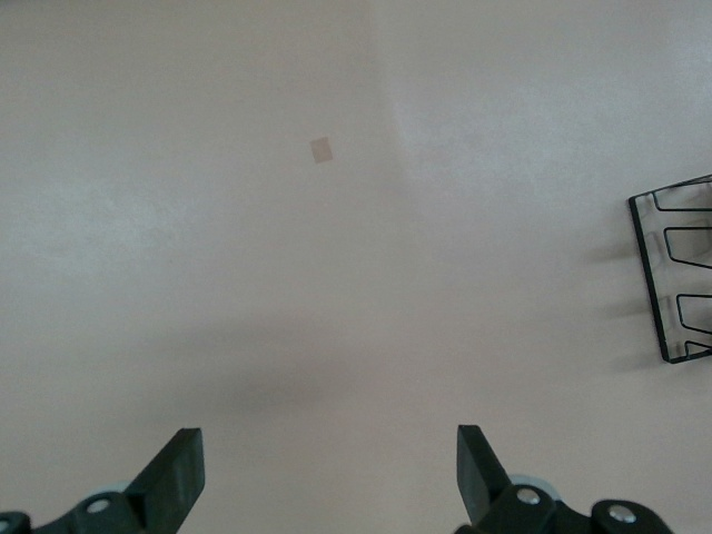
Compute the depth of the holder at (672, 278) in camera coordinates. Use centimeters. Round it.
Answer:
~55 centimeters
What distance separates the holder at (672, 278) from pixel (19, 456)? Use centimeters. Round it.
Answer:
~93 centimeters
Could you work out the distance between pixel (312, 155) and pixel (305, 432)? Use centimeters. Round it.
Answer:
~37 centimeters
